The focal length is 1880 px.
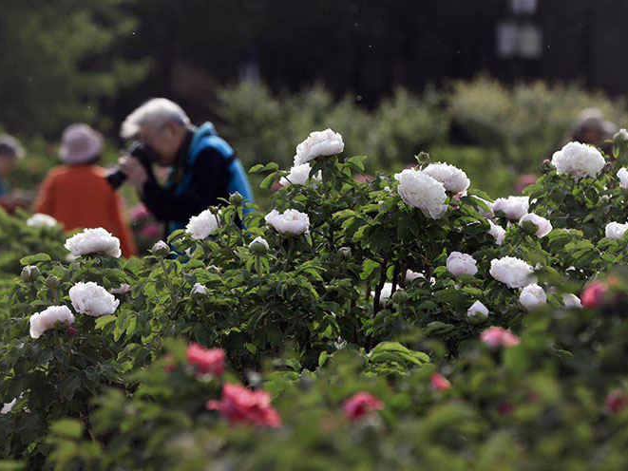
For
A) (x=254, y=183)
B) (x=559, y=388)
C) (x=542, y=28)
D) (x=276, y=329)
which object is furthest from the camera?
(x=542, y=28)

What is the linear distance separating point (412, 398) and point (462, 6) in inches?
2229

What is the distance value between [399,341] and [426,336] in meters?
0.08

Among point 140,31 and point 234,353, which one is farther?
point 140,31

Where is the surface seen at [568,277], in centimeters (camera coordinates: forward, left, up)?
(580, -79, -13)

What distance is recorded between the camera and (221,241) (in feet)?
20.3

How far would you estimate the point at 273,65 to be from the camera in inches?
2522

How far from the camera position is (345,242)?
6.13 metres

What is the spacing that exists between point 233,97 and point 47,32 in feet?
43.7

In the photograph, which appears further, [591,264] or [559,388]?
[591,264]

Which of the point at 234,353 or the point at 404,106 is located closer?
the point at 234,353

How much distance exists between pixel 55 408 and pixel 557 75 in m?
57.3

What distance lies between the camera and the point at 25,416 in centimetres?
560

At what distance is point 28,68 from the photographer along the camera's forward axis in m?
41.7

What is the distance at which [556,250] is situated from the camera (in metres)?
6.01

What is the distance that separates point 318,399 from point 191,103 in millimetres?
63071

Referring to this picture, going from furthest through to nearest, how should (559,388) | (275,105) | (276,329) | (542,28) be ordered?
(542,28) → (275,105) → (276,329) → (559,388)

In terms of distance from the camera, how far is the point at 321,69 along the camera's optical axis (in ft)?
205

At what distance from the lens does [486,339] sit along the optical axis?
11.6 feet

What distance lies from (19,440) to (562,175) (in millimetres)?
2265

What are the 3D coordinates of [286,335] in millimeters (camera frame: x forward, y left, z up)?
(5601, 82, -299)

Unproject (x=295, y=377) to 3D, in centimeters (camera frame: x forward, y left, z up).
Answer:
(458, 4, -35)

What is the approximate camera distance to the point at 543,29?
199 ft
